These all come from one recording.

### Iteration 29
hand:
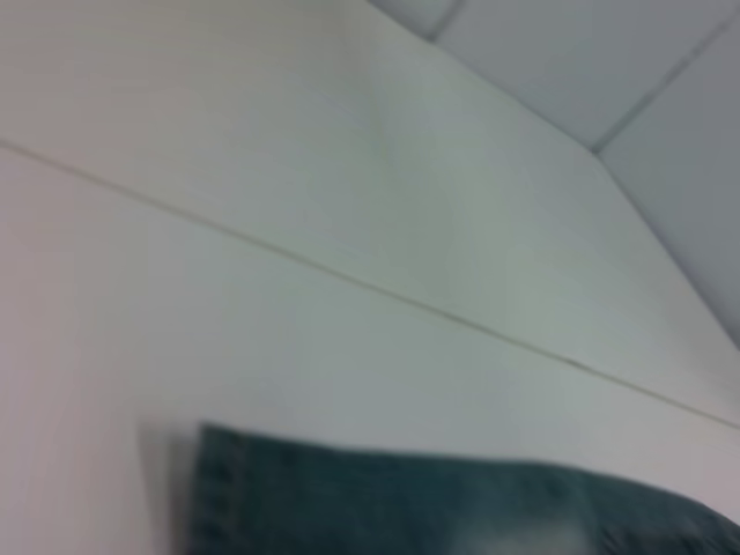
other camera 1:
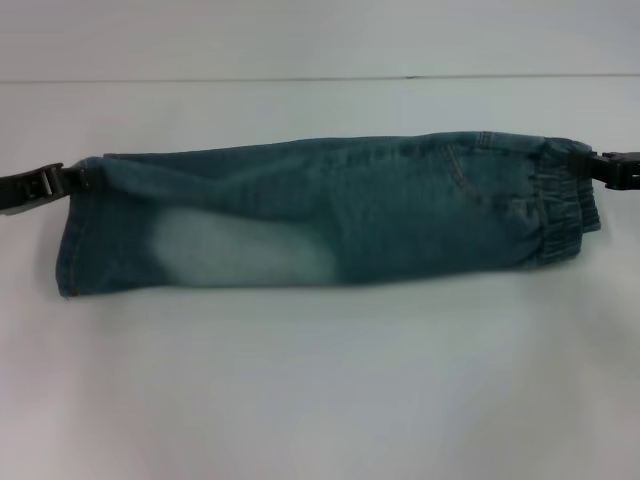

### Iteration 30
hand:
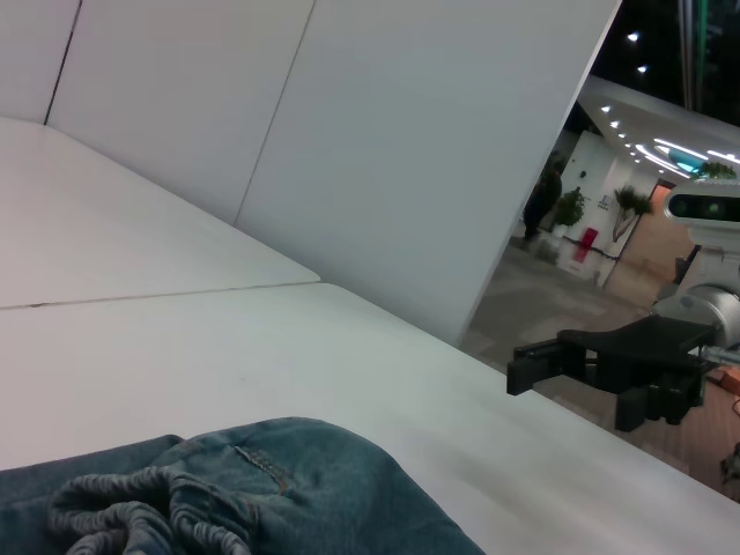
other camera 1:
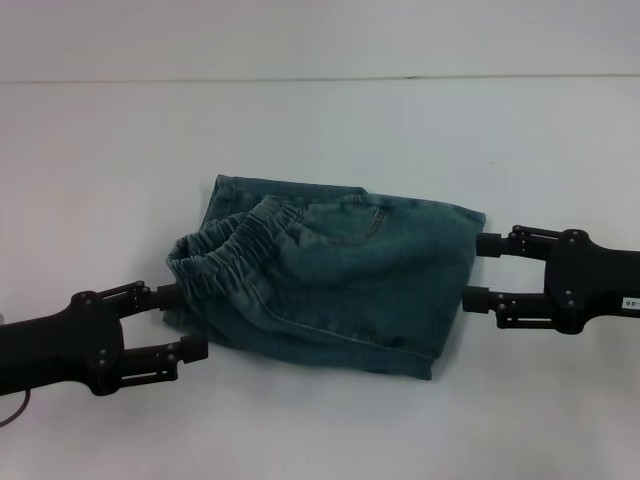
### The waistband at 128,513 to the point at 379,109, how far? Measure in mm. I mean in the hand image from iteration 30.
733

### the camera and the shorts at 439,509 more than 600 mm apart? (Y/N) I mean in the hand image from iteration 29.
N

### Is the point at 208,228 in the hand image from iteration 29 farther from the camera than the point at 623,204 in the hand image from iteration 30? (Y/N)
N

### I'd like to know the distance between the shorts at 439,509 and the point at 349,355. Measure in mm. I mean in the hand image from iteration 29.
91

